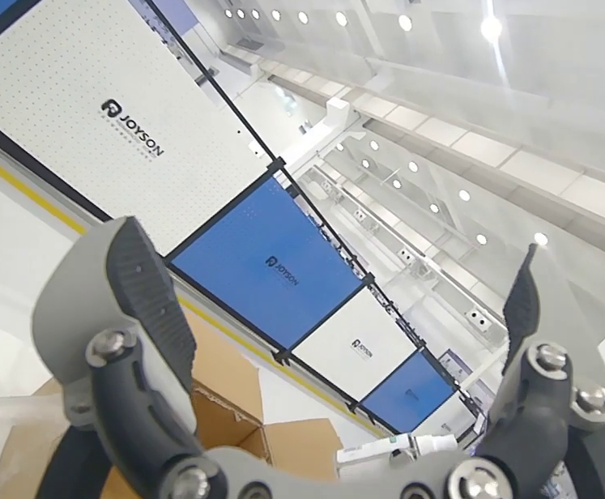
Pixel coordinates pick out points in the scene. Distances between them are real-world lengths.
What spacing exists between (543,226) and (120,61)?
10387mm

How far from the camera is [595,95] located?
785.9cm

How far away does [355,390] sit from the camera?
14.319 ft

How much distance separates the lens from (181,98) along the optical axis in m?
2.272

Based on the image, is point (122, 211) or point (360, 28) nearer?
point (122, 211)

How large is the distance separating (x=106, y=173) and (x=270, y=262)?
1314 millimetres

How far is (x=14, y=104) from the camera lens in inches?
78.02

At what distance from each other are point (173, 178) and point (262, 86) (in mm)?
13015

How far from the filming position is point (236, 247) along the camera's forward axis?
9.615ft

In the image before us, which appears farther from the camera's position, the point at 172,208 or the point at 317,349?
the point at 317,349

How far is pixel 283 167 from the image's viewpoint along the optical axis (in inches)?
108.36

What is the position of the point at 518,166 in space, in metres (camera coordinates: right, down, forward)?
(5.634, -2.159, 9.526)

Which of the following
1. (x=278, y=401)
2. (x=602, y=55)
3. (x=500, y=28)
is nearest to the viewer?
(x=278, y=401)

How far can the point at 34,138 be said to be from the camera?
6.883 ft

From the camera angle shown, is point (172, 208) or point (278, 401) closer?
point (172, 208)

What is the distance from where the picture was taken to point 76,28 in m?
1.912

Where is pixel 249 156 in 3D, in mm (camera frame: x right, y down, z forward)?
(-352, -627, 2618)

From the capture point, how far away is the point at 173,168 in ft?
8.088

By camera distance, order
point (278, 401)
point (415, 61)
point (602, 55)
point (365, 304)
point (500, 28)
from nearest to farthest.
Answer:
point (278, 401)
point (365, 304)
point (602, 55)
point (500, 28)
point (415, 61)

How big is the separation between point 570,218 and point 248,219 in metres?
9.127

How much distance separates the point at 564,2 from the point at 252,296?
894.9 cm

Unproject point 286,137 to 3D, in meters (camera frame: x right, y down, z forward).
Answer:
(-0.585, -4.144, 14.187)

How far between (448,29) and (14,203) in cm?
1097.0
